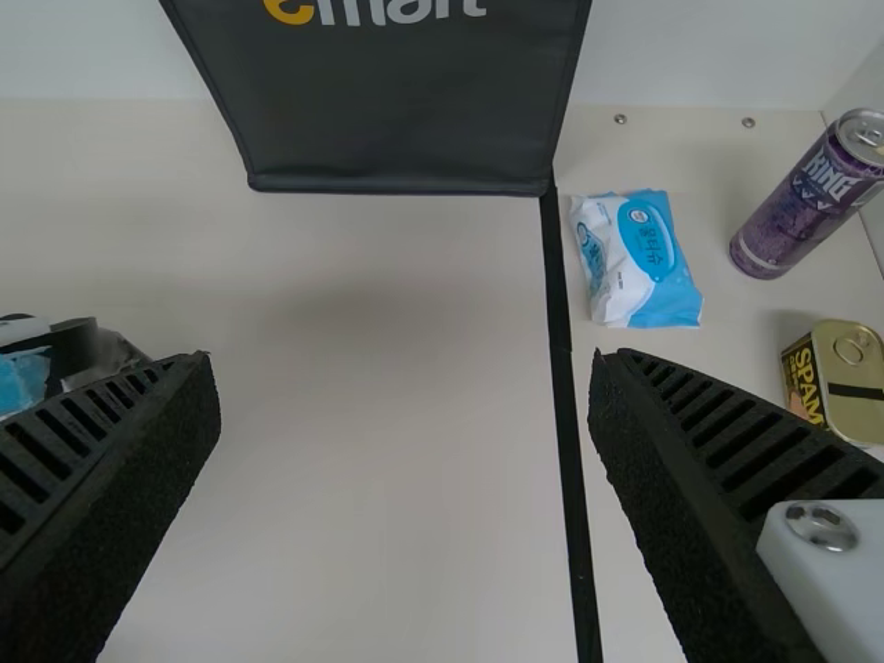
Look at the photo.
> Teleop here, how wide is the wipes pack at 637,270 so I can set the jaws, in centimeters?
About 8.2 centimeters
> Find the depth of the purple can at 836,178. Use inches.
About 15.2 inches
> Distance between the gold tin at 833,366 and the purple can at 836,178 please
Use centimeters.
About 14.3 centimeters
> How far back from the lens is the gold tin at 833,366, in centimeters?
About 41.9 centimeters
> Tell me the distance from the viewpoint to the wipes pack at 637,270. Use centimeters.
About 44.0 centimeters
